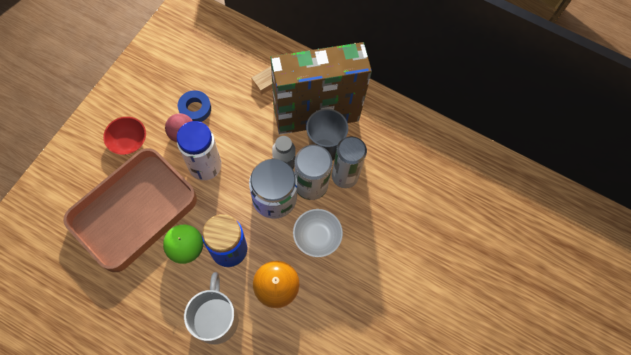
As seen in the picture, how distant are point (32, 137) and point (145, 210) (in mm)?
979

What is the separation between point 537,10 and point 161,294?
5.005 feet

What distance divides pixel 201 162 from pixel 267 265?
216 millimetres

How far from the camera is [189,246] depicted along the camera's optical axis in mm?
971

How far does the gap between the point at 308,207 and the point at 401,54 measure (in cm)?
47.8

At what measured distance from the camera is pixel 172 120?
1061mm

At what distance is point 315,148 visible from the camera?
98.0 cm

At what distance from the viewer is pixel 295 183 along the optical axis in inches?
38.97

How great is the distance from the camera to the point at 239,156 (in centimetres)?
110.0

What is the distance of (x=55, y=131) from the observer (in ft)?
5.950

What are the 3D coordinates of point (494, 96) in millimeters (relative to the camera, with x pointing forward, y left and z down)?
(1272, -408, -184)

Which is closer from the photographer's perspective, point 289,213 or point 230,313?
point 230,313

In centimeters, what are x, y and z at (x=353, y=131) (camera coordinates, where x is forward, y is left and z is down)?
(113.0, -7.8, -9.4)

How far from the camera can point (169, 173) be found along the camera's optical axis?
1.078 metres

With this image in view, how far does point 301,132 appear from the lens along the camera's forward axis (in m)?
1.124

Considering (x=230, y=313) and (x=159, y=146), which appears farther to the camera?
(x=159, y=146)

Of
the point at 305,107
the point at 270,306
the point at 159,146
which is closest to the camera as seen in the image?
the point at 270,306

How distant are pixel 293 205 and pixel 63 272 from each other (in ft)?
1.417

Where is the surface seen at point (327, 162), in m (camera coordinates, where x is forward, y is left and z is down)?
(0.972, -0.022, -0.026)

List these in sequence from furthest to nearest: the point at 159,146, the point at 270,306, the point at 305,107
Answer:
the point at 159,146, the point at 305,107, the point at 270,306

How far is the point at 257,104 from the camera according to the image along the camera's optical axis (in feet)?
3.747

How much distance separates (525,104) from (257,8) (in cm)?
71.7
